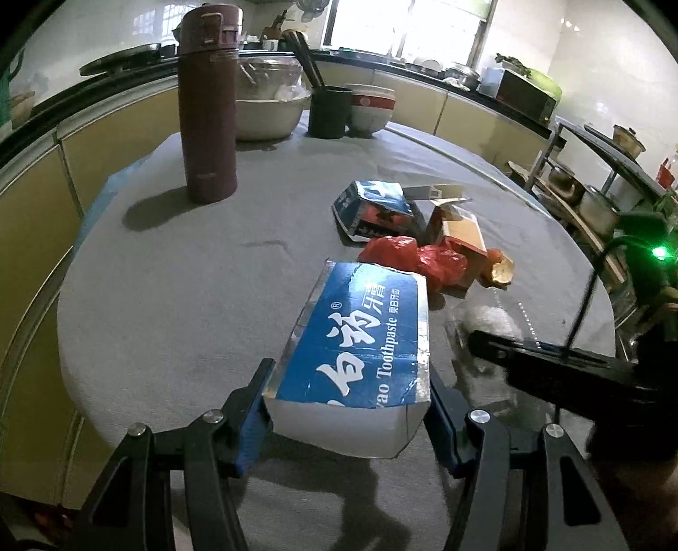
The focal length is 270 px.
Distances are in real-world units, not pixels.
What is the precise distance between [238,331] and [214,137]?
0.201 meters

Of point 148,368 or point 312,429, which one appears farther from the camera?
point 148,368

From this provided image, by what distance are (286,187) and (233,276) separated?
15.9 cm

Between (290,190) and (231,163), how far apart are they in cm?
8.1

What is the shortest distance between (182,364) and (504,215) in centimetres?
49.6

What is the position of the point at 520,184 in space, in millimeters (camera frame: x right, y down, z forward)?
(1023, -538, 1232)

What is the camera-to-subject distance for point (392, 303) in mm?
118

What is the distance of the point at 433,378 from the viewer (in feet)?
0.311

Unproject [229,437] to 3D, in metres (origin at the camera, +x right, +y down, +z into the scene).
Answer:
(-0.034, 0.049, 0.067)

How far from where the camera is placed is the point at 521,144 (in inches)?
50.05

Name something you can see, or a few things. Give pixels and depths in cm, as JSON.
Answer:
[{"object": "maroon flask", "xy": [209, 110], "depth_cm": 21.2}, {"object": "steel bowl", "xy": [264, 110], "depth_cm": 37.7}, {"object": "blue toothpaste box", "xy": [366, 331], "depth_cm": 10.4}, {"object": "grey round table", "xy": [167, 278], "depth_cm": 20.1}]

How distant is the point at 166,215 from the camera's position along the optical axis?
0.259 meters

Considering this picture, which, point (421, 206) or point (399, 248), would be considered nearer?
point (399, 248)

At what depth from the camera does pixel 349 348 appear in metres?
0.097

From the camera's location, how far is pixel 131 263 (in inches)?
8.02

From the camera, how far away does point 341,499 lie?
0.380 ft

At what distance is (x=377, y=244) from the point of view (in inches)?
8.07

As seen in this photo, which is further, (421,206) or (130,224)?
(421,206)
